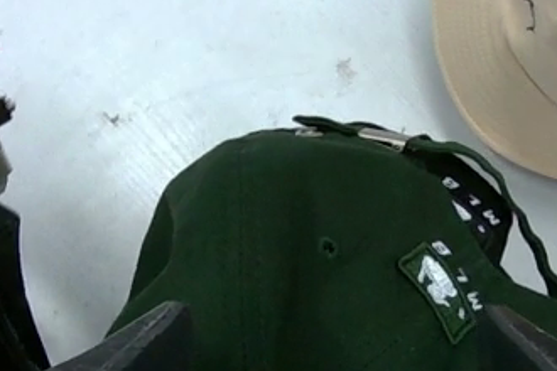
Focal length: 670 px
How far are the gripper fingertips from the green cap? Give it in mm.
Answer:
58 mm.
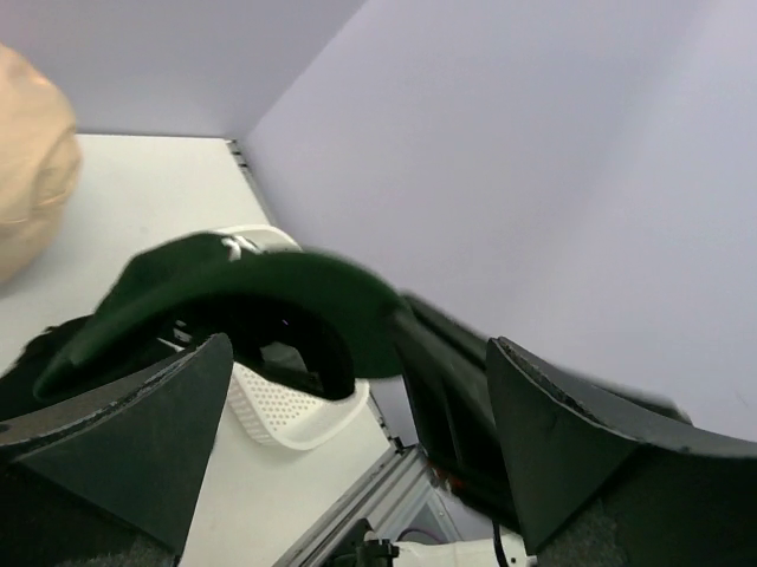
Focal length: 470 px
How far are the gripper fingertips from the dark green hat? Give it in mm.
Answer:
65 mm.
